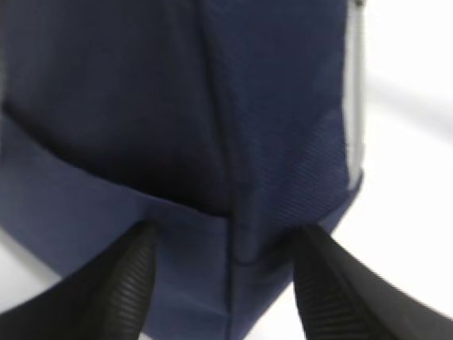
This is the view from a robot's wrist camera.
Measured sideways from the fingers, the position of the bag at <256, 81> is 6 mm to the right.
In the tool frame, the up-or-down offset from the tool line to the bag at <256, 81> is 59 mm up.
